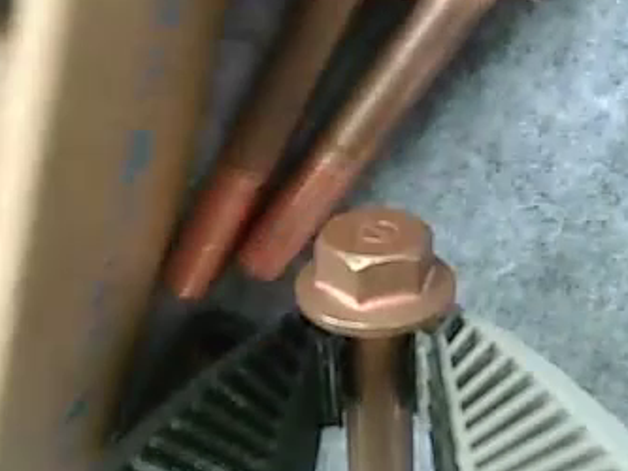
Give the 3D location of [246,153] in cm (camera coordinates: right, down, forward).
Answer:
(-1.1, -1.3, 13.9)

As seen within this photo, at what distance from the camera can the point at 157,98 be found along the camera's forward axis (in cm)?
12.3

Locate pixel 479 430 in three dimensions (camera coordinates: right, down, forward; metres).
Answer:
(0.019, 0.023, 0.098)

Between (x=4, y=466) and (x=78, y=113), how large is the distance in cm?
5.2

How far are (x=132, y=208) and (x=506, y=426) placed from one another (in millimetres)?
64

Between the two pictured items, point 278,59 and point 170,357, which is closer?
point 278,59

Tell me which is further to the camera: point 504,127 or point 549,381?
point 504,127

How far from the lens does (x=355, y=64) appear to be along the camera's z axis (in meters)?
0.135

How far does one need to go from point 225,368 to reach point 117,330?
1.52 inches

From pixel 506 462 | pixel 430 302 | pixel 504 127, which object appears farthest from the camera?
pixel 504 127

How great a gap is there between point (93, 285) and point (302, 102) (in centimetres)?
4.1

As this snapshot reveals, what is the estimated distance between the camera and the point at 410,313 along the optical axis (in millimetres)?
112

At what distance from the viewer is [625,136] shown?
129 mm

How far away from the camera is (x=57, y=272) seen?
114 millimetres

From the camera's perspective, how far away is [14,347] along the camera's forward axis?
111mm

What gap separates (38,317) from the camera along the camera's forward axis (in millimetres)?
114

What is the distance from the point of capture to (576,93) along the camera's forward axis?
0.421 ft

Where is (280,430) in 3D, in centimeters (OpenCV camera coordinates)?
(-0.4, 2.2, 10.1)

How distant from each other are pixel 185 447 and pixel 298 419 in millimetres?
15

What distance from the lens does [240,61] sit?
0.462 feet

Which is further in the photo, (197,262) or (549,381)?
(197,262)

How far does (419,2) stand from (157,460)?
0.069 meters

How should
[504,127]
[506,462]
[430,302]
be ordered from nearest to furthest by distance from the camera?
[506,462]
[430,302]
[504,127]
